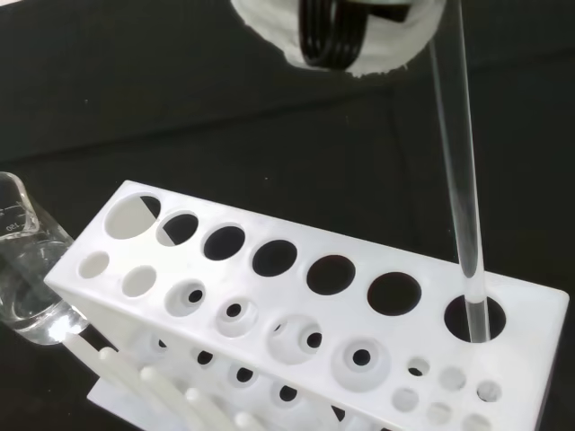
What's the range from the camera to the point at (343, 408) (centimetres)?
About 20.2 centimetres
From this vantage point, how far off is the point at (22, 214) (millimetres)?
About 355 millimetres
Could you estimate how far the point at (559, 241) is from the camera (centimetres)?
About 31.9 centimetres
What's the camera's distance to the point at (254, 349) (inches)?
About 8.7 inches
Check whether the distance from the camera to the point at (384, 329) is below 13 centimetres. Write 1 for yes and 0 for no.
0
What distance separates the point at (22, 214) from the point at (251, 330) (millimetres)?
About 206 millimetres
